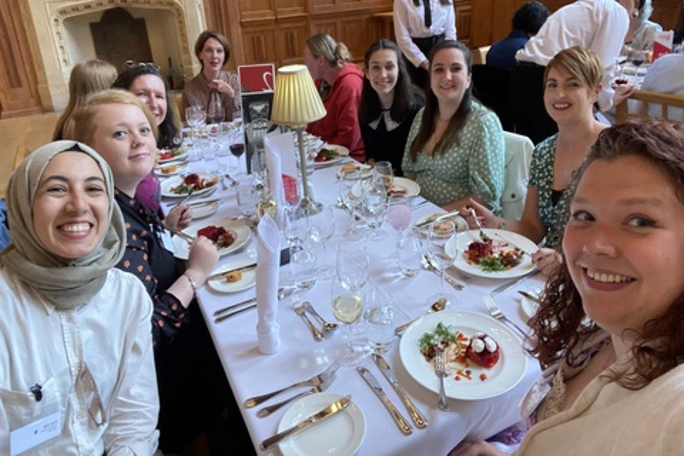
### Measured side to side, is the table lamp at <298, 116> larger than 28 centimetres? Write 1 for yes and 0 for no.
0

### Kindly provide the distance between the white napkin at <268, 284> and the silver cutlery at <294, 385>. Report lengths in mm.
About 202 millimetres apart.

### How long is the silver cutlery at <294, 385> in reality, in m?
Somewhere around 0.185 metres.

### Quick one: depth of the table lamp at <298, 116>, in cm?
Around 199.5 centimetres.

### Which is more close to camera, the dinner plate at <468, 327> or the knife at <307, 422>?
The knife is nearer the lens.

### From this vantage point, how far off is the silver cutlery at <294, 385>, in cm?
I'd say 135.8 centimetres.

